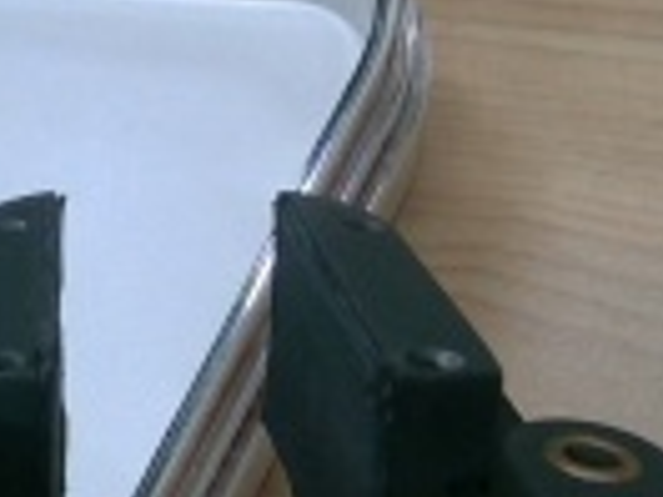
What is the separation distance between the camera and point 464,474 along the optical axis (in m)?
0.077

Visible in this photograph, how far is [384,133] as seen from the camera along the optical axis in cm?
14.3

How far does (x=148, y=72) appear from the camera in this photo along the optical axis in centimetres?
19.1

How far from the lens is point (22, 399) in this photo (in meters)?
0.070

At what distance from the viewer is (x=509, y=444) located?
77 mm

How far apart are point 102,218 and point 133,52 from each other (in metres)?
0.034

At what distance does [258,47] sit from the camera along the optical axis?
182 mm

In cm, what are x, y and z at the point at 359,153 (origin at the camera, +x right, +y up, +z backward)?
(0.3, 1.2, -14.1)

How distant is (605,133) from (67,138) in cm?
8.9

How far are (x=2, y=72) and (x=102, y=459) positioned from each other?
0.289ft

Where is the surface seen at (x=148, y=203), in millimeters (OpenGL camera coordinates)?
(-30, 7, -177)

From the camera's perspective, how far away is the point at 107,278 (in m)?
0.173

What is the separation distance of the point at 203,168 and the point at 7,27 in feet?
0.218

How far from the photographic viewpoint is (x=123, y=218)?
17.8 cm

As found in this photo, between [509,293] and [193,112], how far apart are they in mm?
61

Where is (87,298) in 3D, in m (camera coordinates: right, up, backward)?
(-0.039, -0.008, -0.173)

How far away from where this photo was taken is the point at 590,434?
79 millimetres

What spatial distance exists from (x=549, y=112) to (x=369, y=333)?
9.4 centimetres
